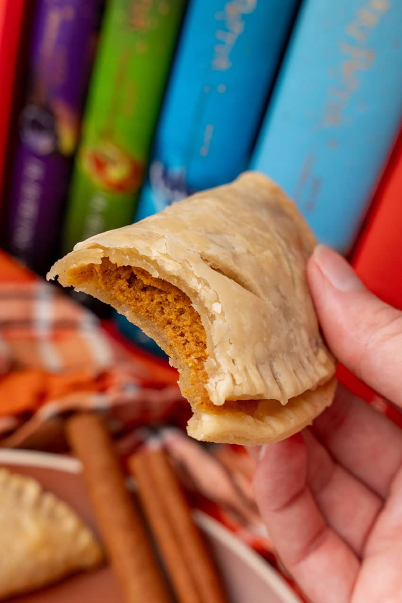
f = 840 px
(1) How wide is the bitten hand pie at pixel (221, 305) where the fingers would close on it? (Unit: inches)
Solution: It's about 2.6 inches across.
